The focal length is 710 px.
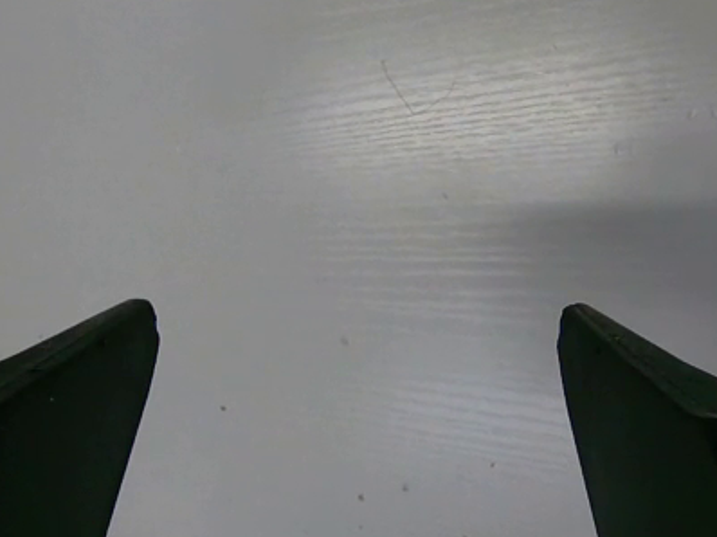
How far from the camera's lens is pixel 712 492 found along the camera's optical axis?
8.1cm

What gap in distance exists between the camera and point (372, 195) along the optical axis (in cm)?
25.9

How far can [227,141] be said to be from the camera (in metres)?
0.287

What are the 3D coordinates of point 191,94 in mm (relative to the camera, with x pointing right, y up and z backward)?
(-69, 72, -292)

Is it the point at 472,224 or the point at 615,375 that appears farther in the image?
the point at 472,224

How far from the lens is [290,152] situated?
0.896 ft

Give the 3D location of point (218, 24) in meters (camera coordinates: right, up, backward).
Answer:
(-0.055, 0.097, -0.277)

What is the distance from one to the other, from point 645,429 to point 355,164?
17.5cm

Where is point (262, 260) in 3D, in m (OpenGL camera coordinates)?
(-0.039, 0.004, -0.292)

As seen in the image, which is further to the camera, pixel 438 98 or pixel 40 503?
pixel 438 98

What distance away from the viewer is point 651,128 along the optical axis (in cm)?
20.5

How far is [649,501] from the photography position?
3.97 inches

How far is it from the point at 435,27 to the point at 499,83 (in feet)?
0.098

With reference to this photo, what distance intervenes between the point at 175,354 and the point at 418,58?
0.585ft

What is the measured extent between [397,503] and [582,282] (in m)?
0.120

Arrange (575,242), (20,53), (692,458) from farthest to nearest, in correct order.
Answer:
(20,53) → (575,242) → (692,458)

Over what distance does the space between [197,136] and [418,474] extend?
16.3cm

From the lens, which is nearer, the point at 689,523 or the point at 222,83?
the point at 689,523

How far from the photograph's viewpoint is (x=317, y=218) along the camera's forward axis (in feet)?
0.897

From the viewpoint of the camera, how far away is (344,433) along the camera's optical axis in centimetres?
29.0

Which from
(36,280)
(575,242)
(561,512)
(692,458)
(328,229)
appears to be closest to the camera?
(692,458)

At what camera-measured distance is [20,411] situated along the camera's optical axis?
9.7cm

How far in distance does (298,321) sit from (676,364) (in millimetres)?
198
